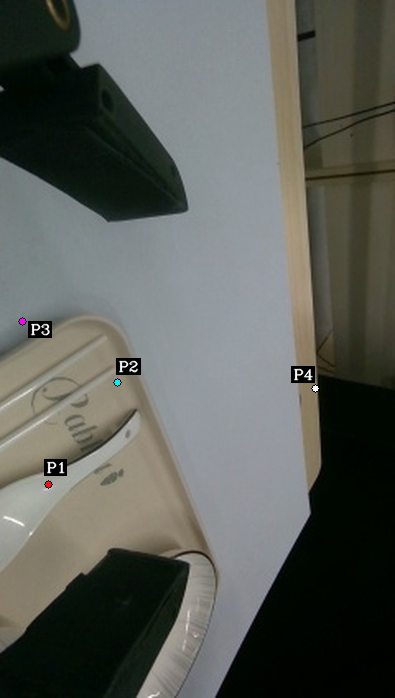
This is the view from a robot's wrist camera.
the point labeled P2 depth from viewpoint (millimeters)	243
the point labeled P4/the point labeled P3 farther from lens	point labeled P4
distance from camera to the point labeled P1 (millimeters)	208
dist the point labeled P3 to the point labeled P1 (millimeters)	96
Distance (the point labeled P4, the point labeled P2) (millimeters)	449
